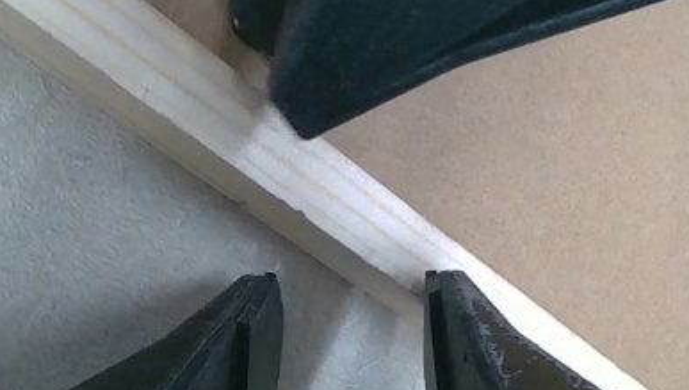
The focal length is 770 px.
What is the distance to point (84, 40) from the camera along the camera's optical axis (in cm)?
12.0

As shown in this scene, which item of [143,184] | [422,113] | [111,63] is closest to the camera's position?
[111,63]

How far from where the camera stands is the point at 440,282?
13.6 centimetres

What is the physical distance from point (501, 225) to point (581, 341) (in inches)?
1.41

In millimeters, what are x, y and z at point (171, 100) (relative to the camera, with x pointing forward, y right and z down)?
(127, -28, -16)

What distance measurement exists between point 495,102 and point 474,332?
0.083 m

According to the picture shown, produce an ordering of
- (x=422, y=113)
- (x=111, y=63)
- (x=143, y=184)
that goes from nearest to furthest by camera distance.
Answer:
(x=111, y=63) < (x=143, y=184) < (x=422, y=113)

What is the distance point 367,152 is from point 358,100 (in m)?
0.040

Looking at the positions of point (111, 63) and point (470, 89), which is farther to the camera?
point (470, 89)

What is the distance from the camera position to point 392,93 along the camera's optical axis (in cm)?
11.9

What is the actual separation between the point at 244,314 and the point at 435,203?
0.198 ft

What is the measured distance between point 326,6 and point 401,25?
0.040 feet

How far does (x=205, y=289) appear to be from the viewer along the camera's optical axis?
0.490 ft

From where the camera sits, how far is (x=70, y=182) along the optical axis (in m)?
0.137

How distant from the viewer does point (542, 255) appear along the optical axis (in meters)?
0.183

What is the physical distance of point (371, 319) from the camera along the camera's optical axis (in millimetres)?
167

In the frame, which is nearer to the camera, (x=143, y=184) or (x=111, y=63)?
(x=111, y=63)

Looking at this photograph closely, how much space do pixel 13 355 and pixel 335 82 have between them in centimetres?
7.1

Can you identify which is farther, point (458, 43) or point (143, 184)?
point (143, 184)

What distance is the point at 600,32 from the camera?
7.77 inches

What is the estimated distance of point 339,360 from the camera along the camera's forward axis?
16.3 cm

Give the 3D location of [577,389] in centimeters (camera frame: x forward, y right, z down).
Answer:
(8.8, 2.7, 2.3)

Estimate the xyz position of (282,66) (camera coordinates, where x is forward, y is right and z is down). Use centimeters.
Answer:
(11.2, -0.9, -1.9)
